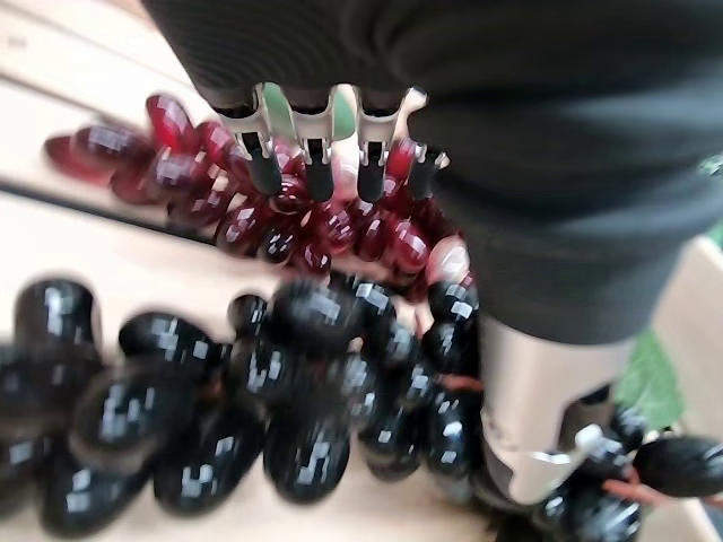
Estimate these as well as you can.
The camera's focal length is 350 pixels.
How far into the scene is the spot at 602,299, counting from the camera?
6.6 cm
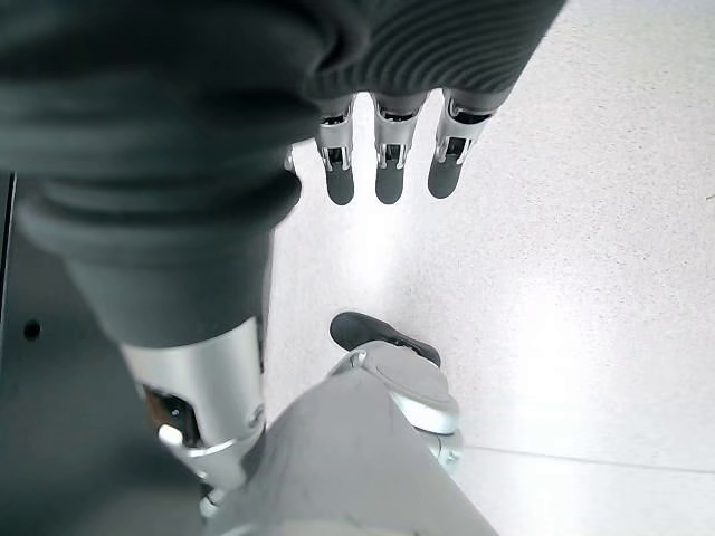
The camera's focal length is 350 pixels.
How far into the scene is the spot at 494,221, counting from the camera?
55.5 cm
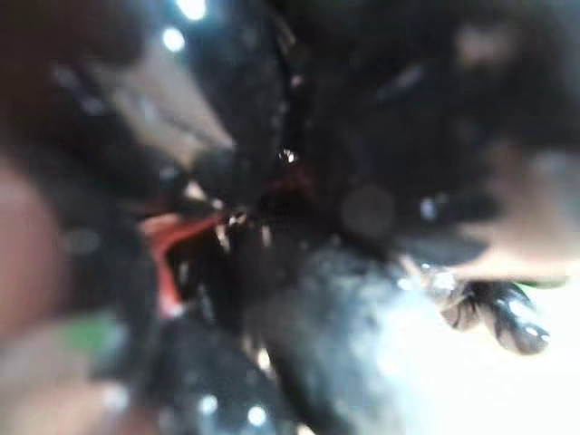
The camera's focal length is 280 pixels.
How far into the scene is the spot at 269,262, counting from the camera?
7.4 cm
